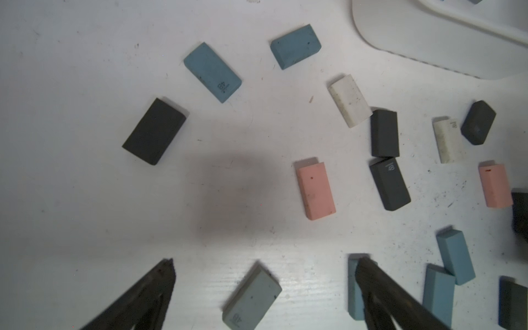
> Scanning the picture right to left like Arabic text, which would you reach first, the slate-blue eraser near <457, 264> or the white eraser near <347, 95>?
The slate-blue eraser
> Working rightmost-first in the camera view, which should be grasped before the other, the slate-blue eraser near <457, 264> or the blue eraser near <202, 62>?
The slate-blue eraser
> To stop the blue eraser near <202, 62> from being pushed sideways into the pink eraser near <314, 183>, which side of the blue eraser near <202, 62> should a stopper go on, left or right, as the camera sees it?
Right
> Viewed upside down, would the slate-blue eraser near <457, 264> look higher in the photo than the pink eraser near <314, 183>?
Yes
